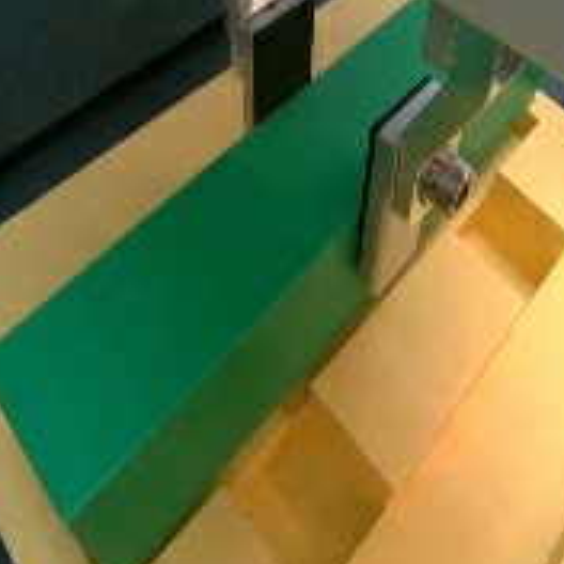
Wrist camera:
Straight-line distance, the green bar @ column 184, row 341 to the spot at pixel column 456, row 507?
9 cm or so.
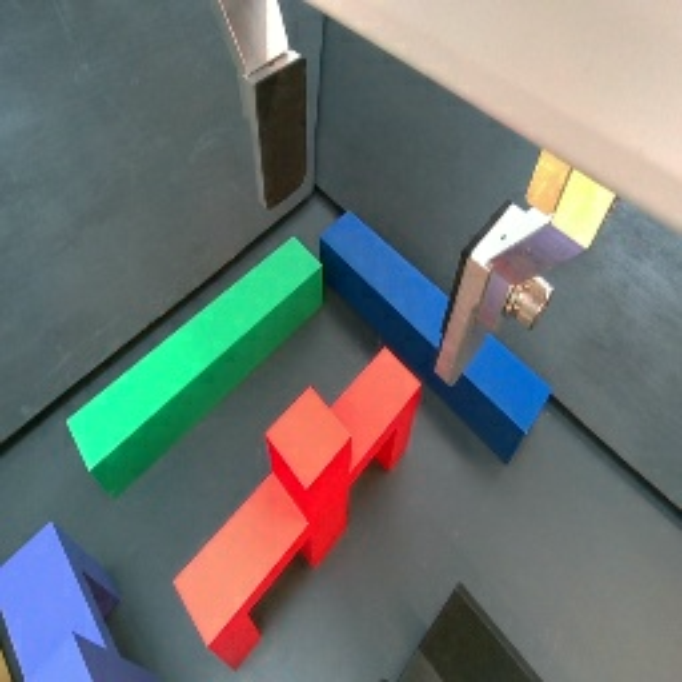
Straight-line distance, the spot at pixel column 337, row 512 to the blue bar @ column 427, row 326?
13 cm or so.
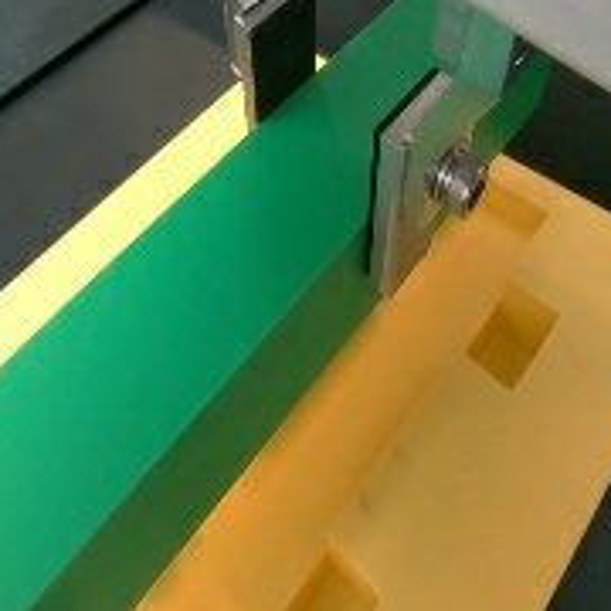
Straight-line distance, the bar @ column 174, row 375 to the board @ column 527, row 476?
11 cm or so.
